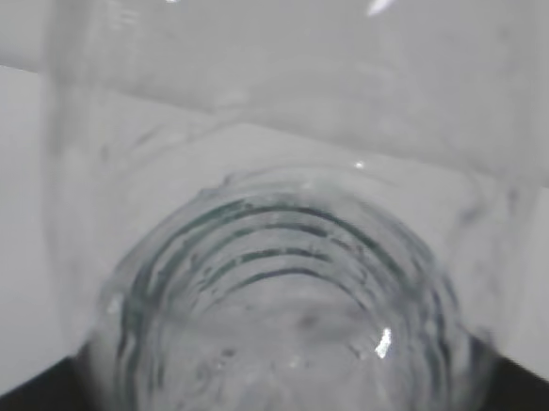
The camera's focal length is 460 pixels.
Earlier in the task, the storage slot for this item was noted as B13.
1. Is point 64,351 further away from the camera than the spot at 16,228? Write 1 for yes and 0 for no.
0
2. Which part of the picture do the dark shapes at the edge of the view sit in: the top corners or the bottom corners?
The bottom corners
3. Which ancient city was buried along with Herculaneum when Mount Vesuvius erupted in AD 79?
Pompeii
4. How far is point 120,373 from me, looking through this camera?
Close to 3.0in.
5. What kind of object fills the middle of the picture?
A clear, see-through container
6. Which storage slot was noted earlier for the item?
B13
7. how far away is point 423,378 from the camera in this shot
It's about 3.3in away.
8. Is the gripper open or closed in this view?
It looks open, with its dark tips apart at the two sides.
